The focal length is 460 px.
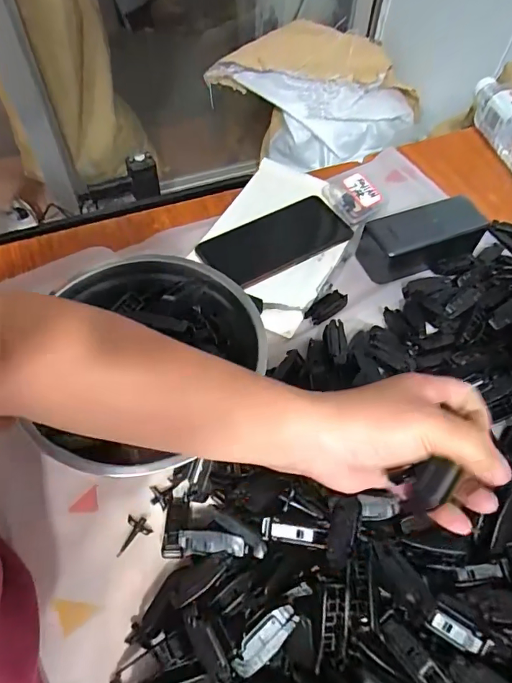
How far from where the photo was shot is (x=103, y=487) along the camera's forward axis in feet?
1.186

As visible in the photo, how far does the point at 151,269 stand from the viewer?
0.430 meters

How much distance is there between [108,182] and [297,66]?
1.732 feet

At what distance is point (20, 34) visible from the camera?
39.22 inches

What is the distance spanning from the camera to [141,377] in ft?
0.862

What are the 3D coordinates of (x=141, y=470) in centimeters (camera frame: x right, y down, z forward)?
(-8.2, 9.2, 32.5)

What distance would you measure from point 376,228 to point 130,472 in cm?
33.9

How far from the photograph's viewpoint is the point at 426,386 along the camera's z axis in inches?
10.60

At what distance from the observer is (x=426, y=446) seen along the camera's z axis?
0.241m

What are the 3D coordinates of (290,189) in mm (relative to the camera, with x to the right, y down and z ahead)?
(40, -178, 536)

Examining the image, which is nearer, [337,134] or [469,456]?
[469,456]

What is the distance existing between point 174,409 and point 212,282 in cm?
18.8

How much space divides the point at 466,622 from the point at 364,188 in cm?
42.0

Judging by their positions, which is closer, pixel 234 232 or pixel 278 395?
pixel 278 395

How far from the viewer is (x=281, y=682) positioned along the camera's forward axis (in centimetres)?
28.2

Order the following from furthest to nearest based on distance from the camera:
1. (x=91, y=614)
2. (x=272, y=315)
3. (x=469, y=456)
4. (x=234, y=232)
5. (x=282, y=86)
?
(x=282, y=86) > (x=234, y=232) > (x=272, y=315) > (x=91, y=614) > (x=469, y=456)

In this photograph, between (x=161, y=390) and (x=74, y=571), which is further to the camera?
(x=74, y=571)

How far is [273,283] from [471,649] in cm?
34.0

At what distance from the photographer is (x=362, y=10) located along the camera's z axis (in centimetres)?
105.2

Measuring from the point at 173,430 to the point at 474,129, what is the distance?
0.579 m

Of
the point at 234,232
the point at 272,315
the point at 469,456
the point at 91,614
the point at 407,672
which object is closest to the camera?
the point at 469,456

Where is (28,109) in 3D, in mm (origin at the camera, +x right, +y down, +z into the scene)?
(-597, -608, 1197)

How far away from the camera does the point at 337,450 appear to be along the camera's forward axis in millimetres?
251
